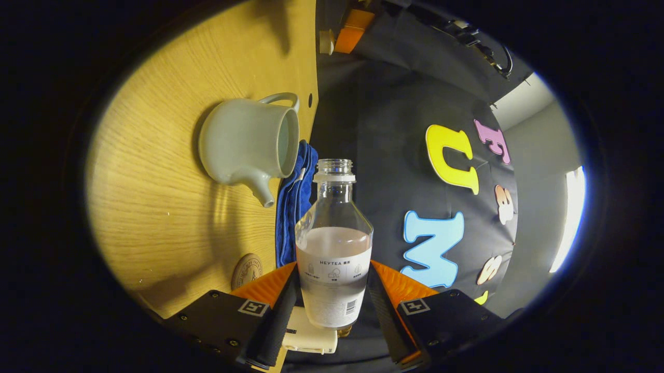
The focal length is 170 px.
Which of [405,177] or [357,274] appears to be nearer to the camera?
[357,274]

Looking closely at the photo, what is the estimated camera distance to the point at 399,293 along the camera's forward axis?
0.258 feet

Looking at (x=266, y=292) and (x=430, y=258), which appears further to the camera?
(x=430, y=258)

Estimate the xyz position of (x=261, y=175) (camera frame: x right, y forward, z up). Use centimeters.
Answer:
(-2.9, 6.3, 0.7)

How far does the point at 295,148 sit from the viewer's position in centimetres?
9.9

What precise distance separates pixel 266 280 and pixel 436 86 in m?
0.910

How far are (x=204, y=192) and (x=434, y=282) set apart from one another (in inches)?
25.97

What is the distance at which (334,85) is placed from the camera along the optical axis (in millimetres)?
508

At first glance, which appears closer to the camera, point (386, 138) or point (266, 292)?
point (266, 292)

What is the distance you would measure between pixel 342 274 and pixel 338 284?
0.011 meters

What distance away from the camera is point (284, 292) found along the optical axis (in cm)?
8.5

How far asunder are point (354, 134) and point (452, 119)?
1.605 feet

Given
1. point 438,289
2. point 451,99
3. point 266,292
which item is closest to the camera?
point 266,292

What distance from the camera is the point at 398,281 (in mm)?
94

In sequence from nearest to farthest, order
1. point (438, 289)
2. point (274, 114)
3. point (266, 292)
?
1. point (274, 114)
2. point (266, 292)
3. point (438, 289)

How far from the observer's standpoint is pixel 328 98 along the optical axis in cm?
52.6

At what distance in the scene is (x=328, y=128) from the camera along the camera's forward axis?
0.529 meters

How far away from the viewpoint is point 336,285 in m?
0.095

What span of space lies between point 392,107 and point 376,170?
0.277 m

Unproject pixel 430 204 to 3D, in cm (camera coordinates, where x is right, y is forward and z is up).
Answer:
(32.2, 47.9, -5.0)

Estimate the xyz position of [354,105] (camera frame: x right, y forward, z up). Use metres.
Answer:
(0.076, 0.510, 0.344)

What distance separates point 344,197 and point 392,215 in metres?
0.401

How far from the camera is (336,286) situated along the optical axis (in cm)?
9.5
